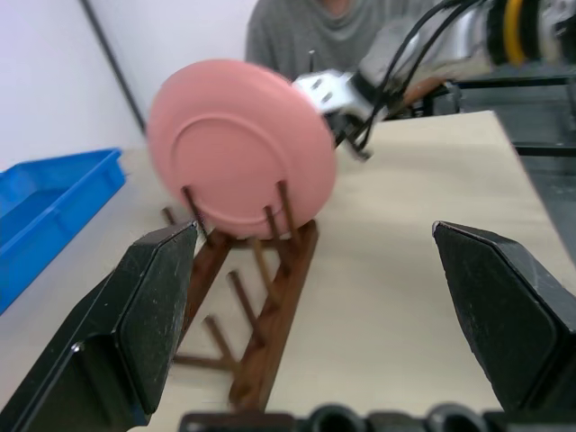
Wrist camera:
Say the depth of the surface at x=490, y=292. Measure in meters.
0.077 meters.
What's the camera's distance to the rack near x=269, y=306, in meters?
0.301 meters.
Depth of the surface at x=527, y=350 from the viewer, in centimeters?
6.5 centimeters.
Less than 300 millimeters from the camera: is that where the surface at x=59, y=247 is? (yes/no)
No.
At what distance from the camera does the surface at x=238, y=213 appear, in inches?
14.3 inches.
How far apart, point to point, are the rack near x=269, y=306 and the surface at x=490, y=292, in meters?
0.239 meters.
